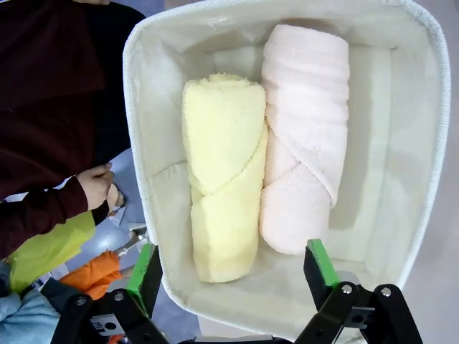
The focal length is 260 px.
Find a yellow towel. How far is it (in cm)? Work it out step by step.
Pixel: (223, 172)
Endpoints: (188, 178), (263, 178)
Span in the image = 263 - 188 = 75 px
Physical span ≈ 6.7 cm
Distance = focal length × physical span / span in the image = 260 × 6.7 / 75 = 23.2 cm
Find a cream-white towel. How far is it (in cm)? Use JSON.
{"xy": [305, 137], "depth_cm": 21.2}
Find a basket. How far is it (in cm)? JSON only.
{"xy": [140, 142], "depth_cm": 19.4}
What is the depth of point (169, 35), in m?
0.181
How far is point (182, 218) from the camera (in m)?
0.258
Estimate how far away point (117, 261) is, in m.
1.471
